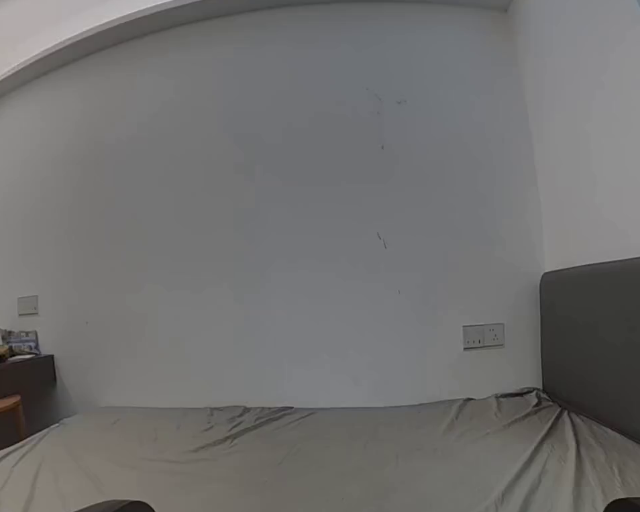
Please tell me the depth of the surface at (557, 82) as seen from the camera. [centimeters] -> 119.8 centimeters or so.
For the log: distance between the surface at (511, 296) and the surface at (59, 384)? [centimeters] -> About 214.4 centimeters.
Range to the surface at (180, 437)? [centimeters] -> The depth is 112.5 centimeters.
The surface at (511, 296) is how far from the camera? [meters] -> Its depth is about 1.393 meters.
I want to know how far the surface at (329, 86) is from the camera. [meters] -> The surface at (329, 86) sits about 1.587 meters away.
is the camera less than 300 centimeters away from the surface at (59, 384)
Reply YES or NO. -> YES.
